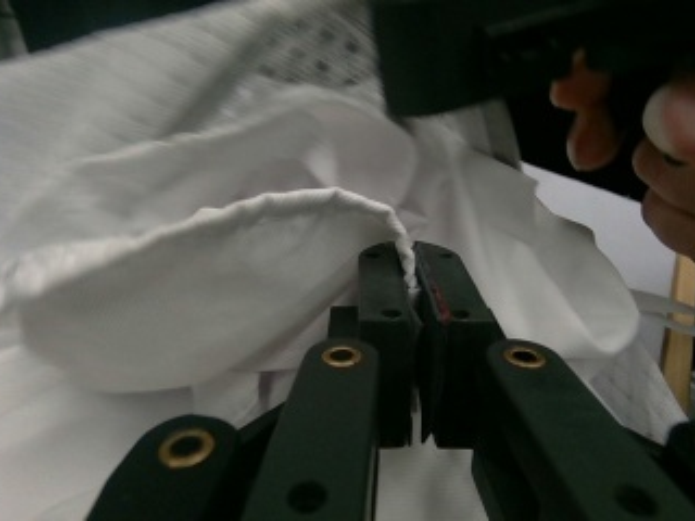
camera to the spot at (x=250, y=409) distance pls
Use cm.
13.9

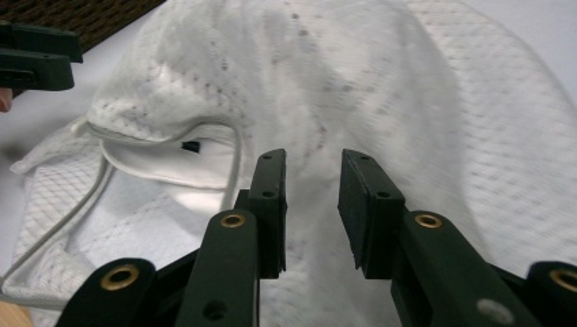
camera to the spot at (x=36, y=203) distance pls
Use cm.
20.8

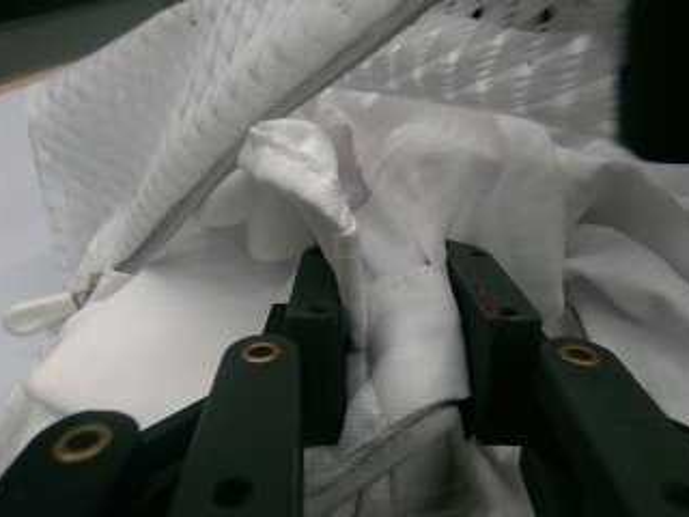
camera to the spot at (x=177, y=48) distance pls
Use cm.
11.4

